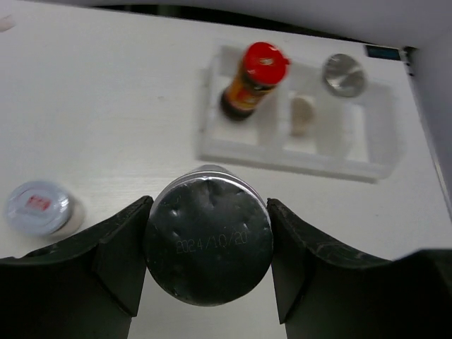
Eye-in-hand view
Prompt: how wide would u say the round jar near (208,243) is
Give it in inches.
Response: 2.1in.

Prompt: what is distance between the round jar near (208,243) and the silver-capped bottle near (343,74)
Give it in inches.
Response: 14.5in.

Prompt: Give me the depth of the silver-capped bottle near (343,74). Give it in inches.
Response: 15.3in.

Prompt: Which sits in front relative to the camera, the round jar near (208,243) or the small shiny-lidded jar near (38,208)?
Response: The round jar.

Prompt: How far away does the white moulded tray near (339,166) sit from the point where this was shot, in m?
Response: 0.491m.

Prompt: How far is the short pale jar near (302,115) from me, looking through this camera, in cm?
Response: 50.4cm.

